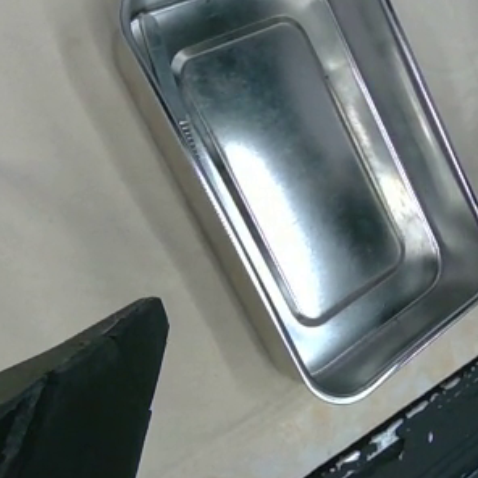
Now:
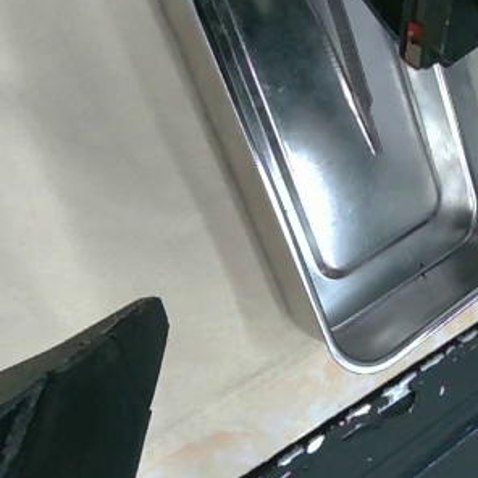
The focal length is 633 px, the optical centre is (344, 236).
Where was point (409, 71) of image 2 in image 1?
[359, 141]
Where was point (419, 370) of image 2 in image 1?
[404, 417]
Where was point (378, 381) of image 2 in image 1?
[365, 428]
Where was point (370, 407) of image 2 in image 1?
[359, 454]
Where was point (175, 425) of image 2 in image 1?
[168, 469]
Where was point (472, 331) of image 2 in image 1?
[454, 378]
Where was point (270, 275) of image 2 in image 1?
[249, 325]
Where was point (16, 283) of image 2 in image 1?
[21, 336]
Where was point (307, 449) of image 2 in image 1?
out of view
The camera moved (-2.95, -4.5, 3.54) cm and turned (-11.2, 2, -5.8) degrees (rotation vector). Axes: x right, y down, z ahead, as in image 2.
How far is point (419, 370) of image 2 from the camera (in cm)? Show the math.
Same point in image 1: (404, 417)
Lens distortion: small
Corrected for the turn = (404, 417) rotated by (11.2, -2, 5.8) degrees = (368, 292)
Disparity in y = 292 − 370 = -78 px
Pixels from centre = 292 − 236 = 56 px
Depth = (focal length × move down − pixels from centre × move ahead) ÷ disparity = (633 × (-4.5) − 56 × 3.54) ÷ (-78) = (-2848.5 − 198.24) ÷ (-78) = -3046.74 ÷ (-78) = 39.1 cm
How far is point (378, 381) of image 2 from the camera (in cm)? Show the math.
Same point in image 1: (365, 428)
Lens distortion: small
Corrected for the turn = (365, 428) rotated by (11.2, -2, 5.8) degrees = (330, 299)
Disparity in y = 299 − 381 = -82 px
Pixels from centre = 299 − 236 = 63 px
Depth = (focal length × move down − pixels from centre × move ahead) ÷ disparity = (633 × (-4.5) − 63 × 3.54) ÷ (-82) = (-2848.5 − 223.02) ÷ (-82) = -3071.52 ÷ (-82) = 37.5 cm
